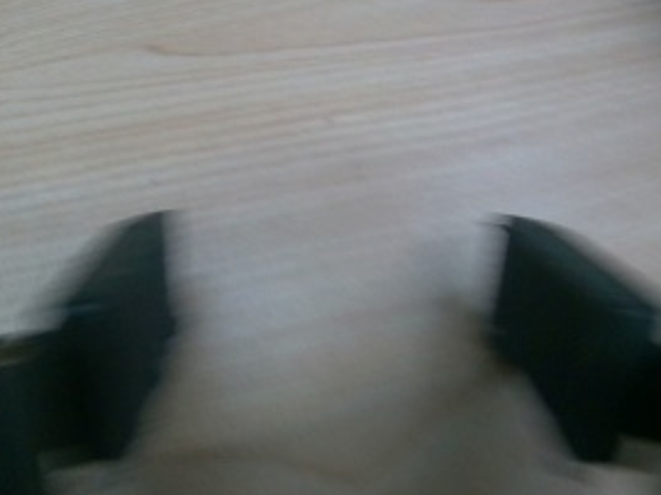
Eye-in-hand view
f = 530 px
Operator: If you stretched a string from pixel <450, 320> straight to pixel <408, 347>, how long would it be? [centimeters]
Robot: about 1.1 cm
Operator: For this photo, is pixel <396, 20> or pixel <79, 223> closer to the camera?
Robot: pixel <79, 223>
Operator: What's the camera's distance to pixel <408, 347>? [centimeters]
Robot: about 10.6 cm
